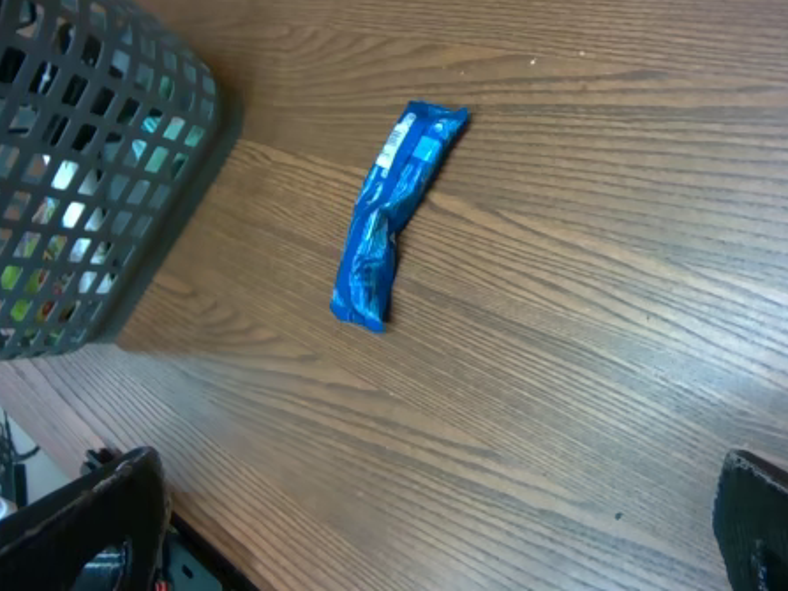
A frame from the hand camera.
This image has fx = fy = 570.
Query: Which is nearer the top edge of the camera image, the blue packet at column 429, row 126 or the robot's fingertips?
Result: The blue packet at column 429, row 126.
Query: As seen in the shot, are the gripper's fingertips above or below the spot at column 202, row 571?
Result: Above.
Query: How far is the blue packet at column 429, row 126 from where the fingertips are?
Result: Roughly 15 inches.
